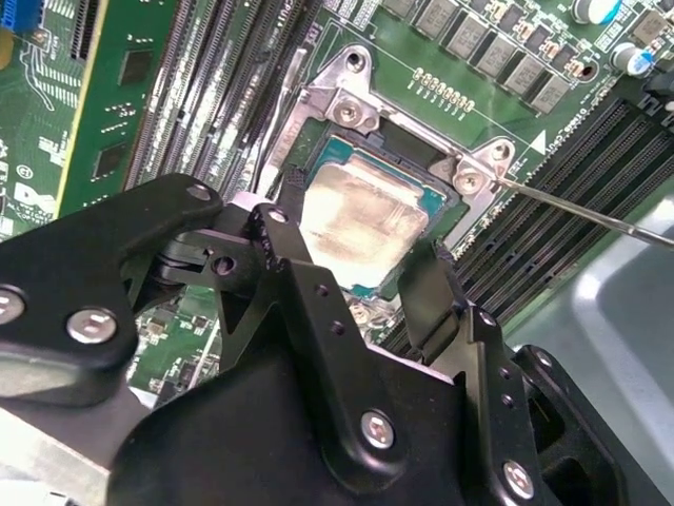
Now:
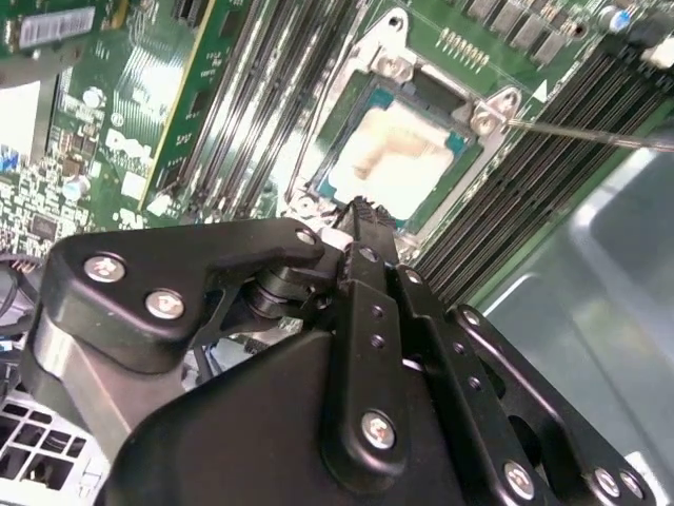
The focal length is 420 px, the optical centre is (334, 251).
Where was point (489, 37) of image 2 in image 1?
[474, 79]
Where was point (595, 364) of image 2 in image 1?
hidden
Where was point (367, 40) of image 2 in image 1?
[320, 82]
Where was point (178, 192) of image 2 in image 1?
hidden
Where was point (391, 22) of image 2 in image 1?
[350, 60]
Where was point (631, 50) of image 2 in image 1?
[654, 100]
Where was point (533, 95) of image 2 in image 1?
[530, 146]
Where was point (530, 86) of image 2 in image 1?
[525, 137]
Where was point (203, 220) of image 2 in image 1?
hidden
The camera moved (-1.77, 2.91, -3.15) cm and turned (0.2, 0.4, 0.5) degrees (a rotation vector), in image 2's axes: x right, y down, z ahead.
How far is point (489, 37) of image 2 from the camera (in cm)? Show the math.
Match in image 1: (474, 79)
Lens distortion: small
Corrected for the turn = (474, 79) rotated by (-0.2, -0.4, -0.5) degrees = (469, 80)
Disparity in y = 80 − 37 = 43 px
Pixels from centre = 80 − 251 = -171 px
Depth = (focal length × move down − pixels from centre × move ahead) / disparity = (420 × 2.91 − (-171) × (-3.15)) / 43 = (1222.2 − 538.65) / 43 = 683.55 / 43 = 15.9 cm
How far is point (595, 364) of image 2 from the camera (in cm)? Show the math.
Match in image 1: hidden, so can't triangulate
Depth by eye ≈ 16.0 cm
